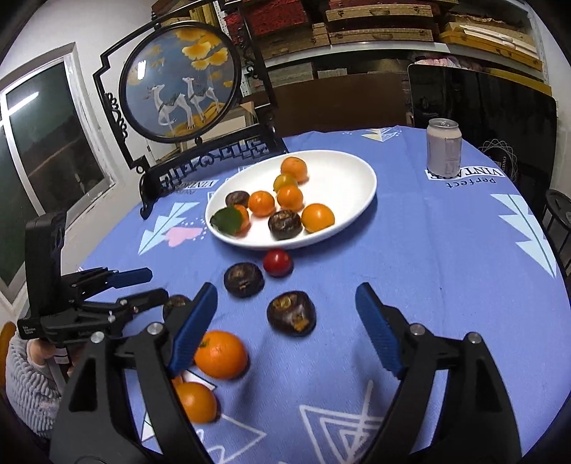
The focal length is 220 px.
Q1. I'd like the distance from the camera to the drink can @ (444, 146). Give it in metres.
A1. The drink can @ (444, 146) has a depth from the camera of 0.256m.

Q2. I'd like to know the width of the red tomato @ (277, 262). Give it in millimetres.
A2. The real width of the red tomato @ (277, 262) is roughly 31mm.

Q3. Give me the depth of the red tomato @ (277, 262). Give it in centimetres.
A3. Seen from the camera, the red tomato @ (277, 262) lies at a depth of 21.9cm.

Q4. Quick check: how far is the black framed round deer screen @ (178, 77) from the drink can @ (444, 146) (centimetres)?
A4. In the real scene, the black framed round deer screen @ (178, 77) and the drink can @ (444, 146) are separated by 54.1cm, point to point.

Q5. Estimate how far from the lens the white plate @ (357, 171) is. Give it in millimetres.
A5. In this image, the depth of the white plate @ (357, 171) is roughly 323mm.

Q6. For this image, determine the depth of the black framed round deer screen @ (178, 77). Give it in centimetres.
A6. The camera is separated from the black framed round deer screen @ (178, 77) by 36.5cm.

